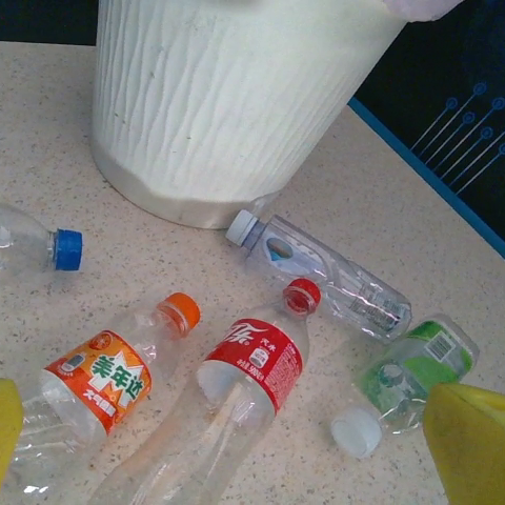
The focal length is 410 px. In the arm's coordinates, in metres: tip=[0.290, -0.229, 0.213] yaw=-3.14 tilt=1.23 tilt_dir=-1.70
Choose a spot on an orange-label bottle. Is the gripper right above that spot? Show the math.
Orange-label bottle: at (100, 379)
Going straight down, the gripper lands: below the picture
Error right in the picture ≈ -0.019 m
Error up in the picture ≈ 0.064 m
Picture right, in the arm's axes = (cos(yaw), sin(yaw)) = (cos(-3.14), sin(-3.14)) = (-1.000, -0.002)
Picture up, in the arm's axes = (-sin(yaw), cos(yaw)) = (0.002, -1.000)
Move = error right × picture right + error up × picture up = -0.019 × (-1.000, -0.002) + 0.064 × (0.002, -1.000) = (0.019, -0.064) m
Target = tip + move = (0.290, -0.229) + (0.019, -0.064) = (0.309, -0.293) m
Distance to move = √(0.019² + (-0.064)²) = 0.067 m
Lined up (within 0.02 m)? 0.067 ≥ 0.02, so no
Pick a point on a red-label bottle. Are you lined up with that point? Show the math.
Red-label bottle: at (254, 363)
Going straight down, the gripper lands: below the picture
Error right in the picture ≈ 0.073 m
Error up in the picture ≈ 0.088 m
Picture right, in the arm's axes = (cos(yaw), sin(yaw)) = (cos(-3.14), sin(-3.14)) = (-1.000, -0.002)
Picture up, in the arm's axes = (-sin(yaw), cos(yaw)) = (0.002, -1.000)
Move = error right × picture right + error up × picture up = 0.073 × (-1.000, -0.002) + 0.088 × (0.002, -1.000) = (-0.073, -0.088) m
Target = tip + move = (0.290, -0.229) + (-0.073, -0.088) = (0.217, -0.317) m
Distance to move = √((-0.073)² + (-0.088)²) = 0.114 m
Lined up (within 0.02 m)? 0.114 ≥ 0.02, so no
